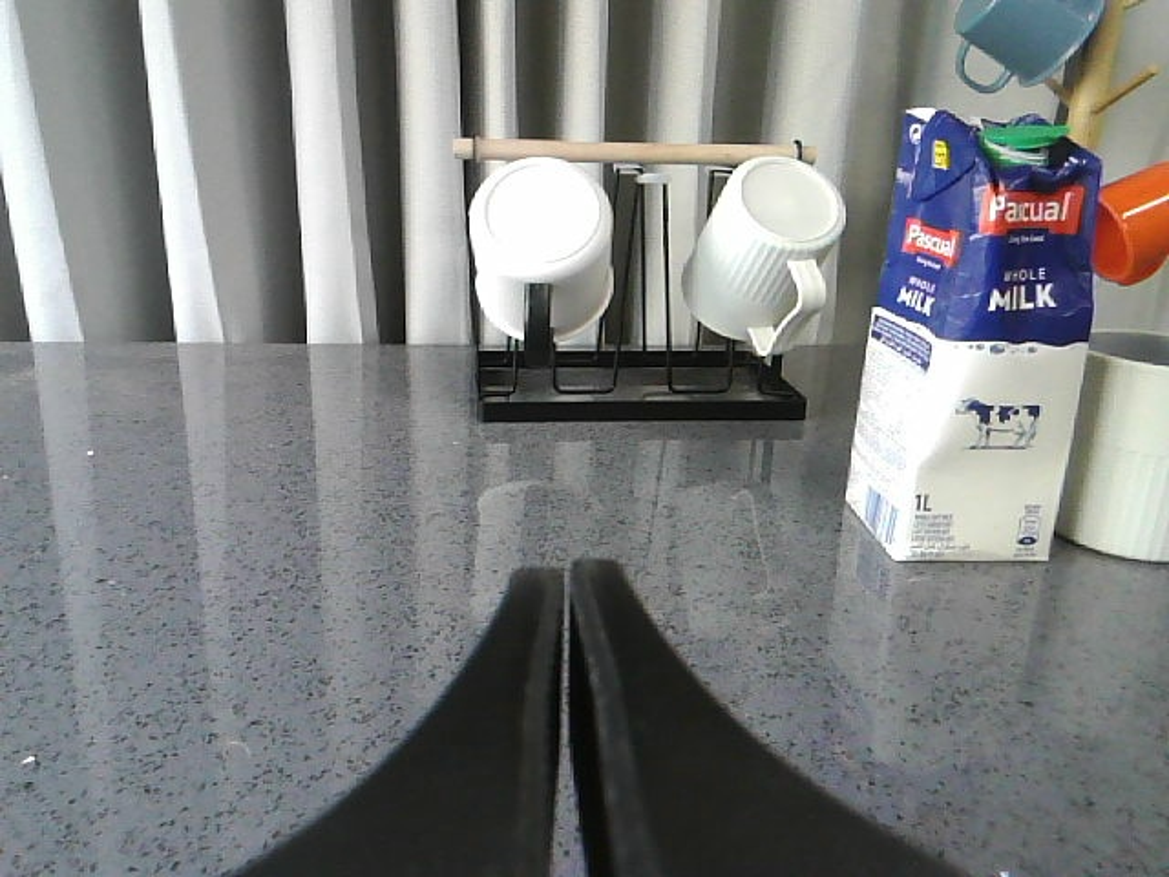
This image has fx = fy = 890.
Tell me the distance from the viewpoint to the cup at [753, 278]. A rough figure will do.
Its depth is about 0.55 metres.
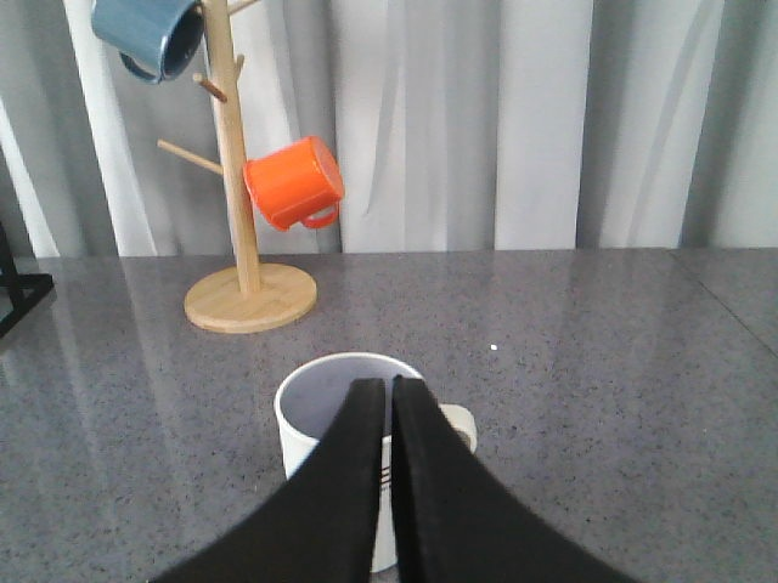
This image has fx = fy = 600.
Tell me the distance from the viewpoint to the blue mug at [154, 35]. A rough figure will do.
Its depth is about 0.48 metres.
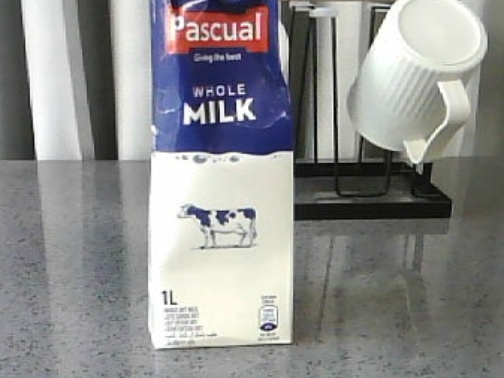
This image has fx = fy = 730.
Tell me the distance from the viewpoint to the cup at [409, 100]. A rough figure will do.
Its depth is about 0.54 metres.
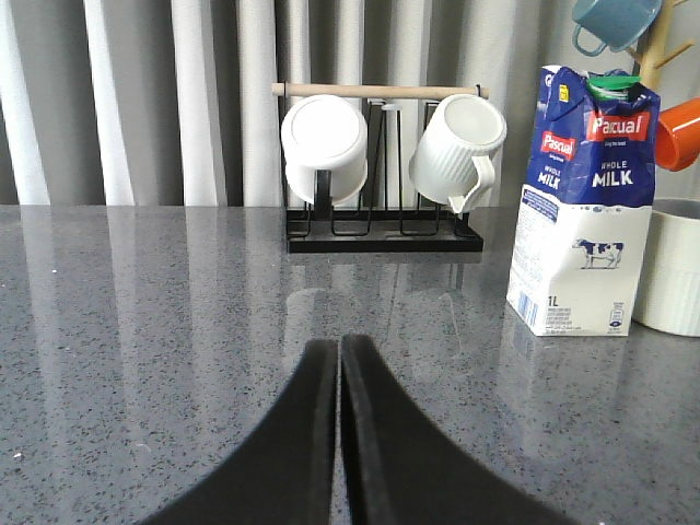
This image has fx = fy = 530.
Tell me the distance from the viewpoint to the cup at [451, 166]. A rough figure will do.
Its depth is about 0.55 metres.
